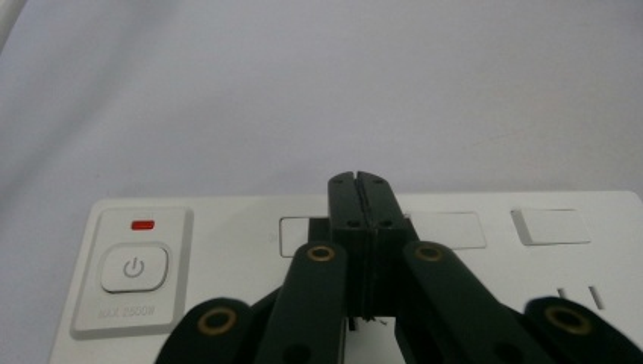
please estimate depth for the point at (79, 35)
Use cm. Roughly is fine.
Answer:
17 centimetres
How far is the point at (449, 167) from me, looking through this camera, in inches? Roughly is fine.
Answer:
6 inches
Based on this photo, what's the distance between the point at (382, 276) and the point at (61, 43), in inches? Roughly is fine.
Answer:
8 inches
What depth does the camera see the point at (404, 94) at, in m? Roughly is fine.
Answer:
0.18 metres
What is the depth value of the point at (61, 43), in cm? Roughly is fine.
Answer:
17 centimetres
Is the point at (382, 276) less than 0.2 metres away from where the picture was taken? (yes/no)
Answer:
yes
